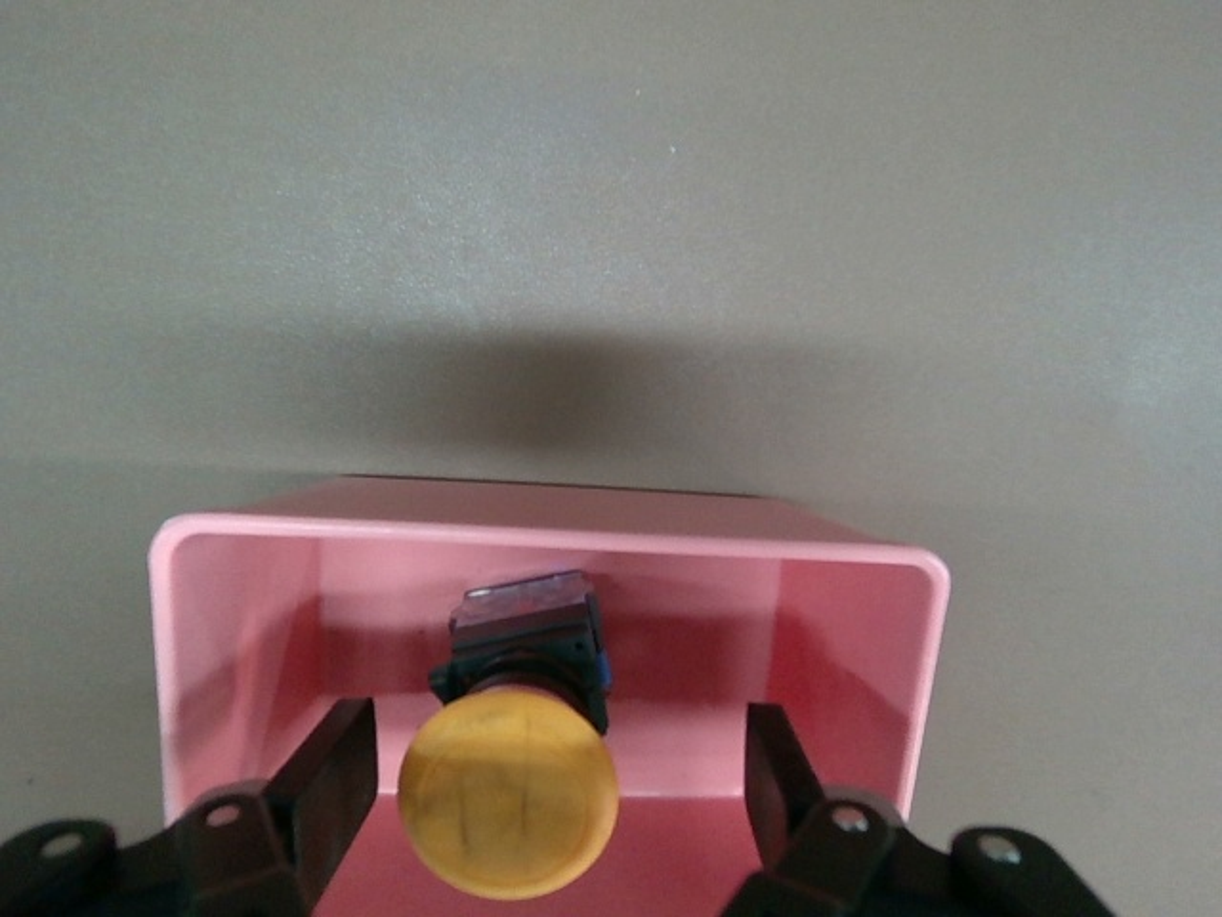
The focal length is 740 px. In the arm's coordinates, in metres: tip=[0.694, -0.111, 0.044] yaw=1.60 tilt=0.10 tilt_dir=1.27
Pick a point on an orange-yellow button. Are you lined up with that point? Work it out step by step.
Orange-yellow button: at (506, 778)
Where the gripper would land: (567, 730)
Offset right in the image ~ -0.012 m
Offset up in the image ~ 0.011 m (measured parallel to the ground, though from here the point appears below the landing spot)
Image right, in the arm's axes = (cos(yaw), sin(yaw)) = (cos(1.60), sin(1.60)) = (-0.029, 1.000)
Image up, in the arm's axes = (-sin(yaw), cos(yaw)) = (-1.000, -0.029)
Move = offset right * image right + offset up * image up = -0.012 * (-0.029, 1.000) + 0.011 * (-1.000, -0.029) = (-0.011, -0.012) m
Goal = tip + move = (0.694, -0.111) + (-0.011, -0.012) = (0.683, -0.123) m
Length of the move = sqrt((-0.011)**2 + (-0.012)**2) = 0.016 m
Lined up (within 0.02 m)? 0.016 < 0.02, so yes
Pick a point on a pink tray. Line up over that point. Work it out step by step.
Pink tray: at (312, 597)
Where the gripper would land: (567, 730)
Offset right in the image ~ -0.064 m
Offset up in the image ~ 0.021 m
Image right, in the arm's axes = (cos(yaw), sin(yaw)) = (cos(1.60), sin(1.60)) = (-0.029, 1.000)
Image up, in the arm's axes = (-sin(yaw), cos(yaw)) = (-1.000, -0.029)
Move = offset right * image right + offset up * image up = -0.064 * (-0.029, 1.000) + 0.021 * (-1.000, -0.029) = (-0.019, -0.065) m
Goal = tip + move = (0.694, -0.111) + (-0.019, -0.065) = (0.675, -0.176) m
Length of the move = sqrt((-0.019)**2 + (-0.065)**2) = 0.068 m
Lined up to begin with (within 0.02 m)? 0.068 >= 0.02, so no
